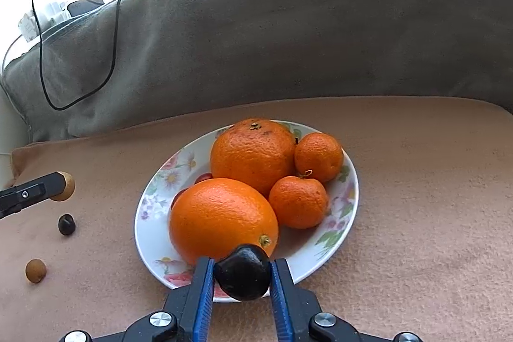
Could a parallel gripper set to 5.3cm close around the dark cherry at (242, 274)?
Answer:
Yes.
What's the camera depth reading for the peach cloth? Answer in a sentence.
Answer:
I'd estimate 15.4cm.
Which one is closer to the lens, the dark cherry at (242, 274) or the flowered plate, in this image? Answer in a sentence.
Answer:
It looks like the dark cherry is nearer.
